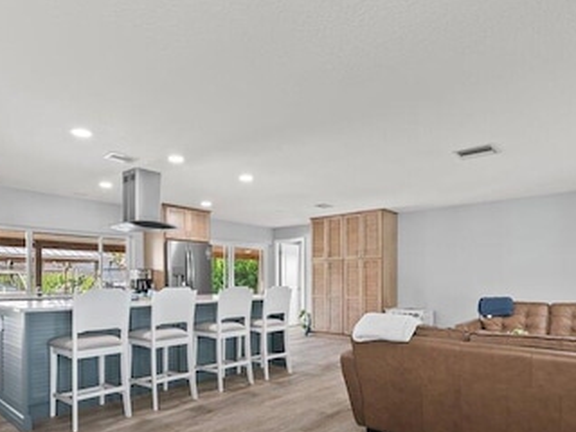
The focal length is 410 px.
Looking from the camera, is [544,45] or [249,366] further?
[249,366]

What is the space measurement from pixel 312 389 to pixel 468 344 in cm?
217

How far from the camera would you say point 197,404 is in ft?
11.6

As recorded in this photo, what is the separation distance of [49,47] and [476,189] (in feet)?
18.7

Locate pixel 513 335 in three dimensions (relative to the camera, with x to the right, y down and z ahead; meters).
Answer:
(1.33, 0.74, 2.45)

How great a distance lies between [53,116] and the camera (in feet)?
11.3

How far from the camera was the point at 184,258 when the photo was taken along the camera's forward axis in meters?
7.35

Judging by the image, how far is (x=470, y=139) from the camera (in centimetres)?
417

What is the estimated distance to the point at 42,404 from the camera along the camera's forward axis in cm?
313

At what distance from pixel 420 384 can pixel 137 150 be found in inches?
137

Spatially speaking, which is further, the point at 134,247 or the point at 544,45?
the point at 134,247

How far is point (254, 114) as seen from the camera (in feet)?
11.5

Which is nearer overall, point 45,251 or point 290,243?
point 45,251

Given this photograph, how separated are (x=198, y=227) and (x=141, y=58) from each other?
17.6 feet

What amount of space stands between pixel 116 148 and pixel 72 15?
218 centimetres

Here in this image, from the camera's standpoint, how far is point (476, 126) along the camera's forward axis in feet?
12.7

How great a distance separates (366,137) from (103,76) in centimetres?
234

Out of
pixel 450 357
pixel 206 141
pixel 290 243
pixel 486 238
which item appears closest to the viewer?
pixel 450 357

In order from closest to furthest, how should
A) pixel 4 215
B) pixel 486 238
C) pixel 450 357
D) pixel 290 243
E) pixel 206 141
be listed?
pixel 450 357
pixel 206 141
pixel 4 215
pixel 486 238
pixel 290 243

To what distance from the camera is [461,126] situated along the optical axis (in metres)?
3.85

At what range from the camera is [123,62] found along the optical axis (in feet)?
8.69

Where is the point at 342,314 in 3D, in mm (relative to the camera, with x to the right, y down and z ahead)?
(1074, 2046, 8132)

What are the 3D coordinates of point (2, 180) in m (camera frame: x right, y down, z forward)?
(-4.01, -0.45, 5.62)
